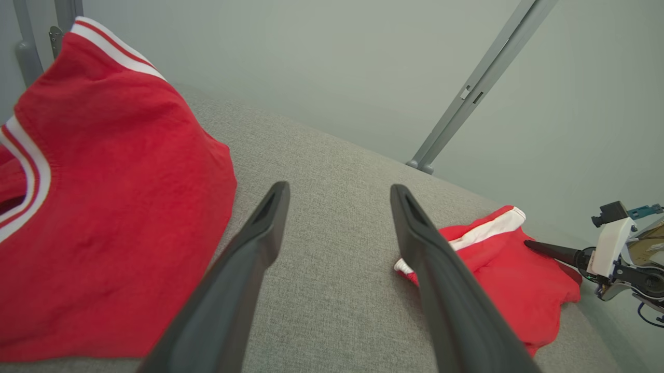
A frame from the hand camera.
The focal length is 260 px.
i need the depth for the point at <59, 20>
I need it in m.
0.47 metres
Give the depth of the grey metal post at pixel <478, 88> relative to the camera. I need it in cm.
62 centimetres
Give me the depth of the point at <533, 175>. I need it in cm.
76 centimetres
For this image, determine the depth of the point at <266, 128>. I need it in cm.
34 centimetres
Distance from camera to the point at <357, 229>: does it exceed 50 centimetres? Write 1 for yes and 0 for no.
0
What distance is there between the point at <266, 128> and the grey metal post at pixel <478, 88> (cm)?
56 centimetres
